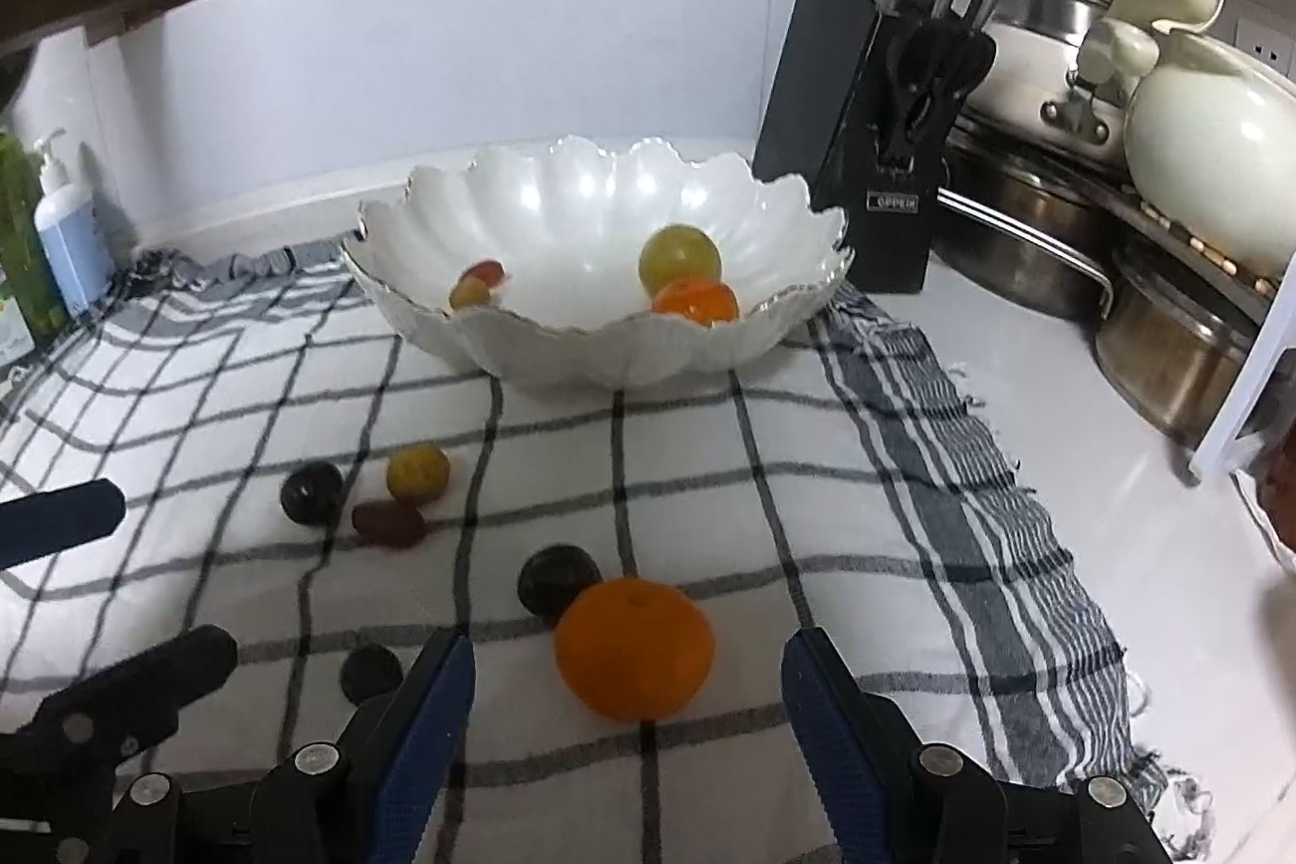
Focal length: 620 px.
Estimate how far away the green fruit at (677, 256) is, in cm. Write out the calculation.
Real span ~ 4.6 cm
Endpoints: (638, 267), (715, 247)
Span in pixels = sqrt((715 - 638)**2 + (267 - 247)**2) = 80 px
Depth = focal length * real span / span in pixels = 620 * 4.6 / 80 = 35.6 cm
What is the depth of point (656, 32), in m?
0.404
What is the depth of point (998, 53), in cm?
31.9
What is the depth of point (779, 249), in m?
0.353
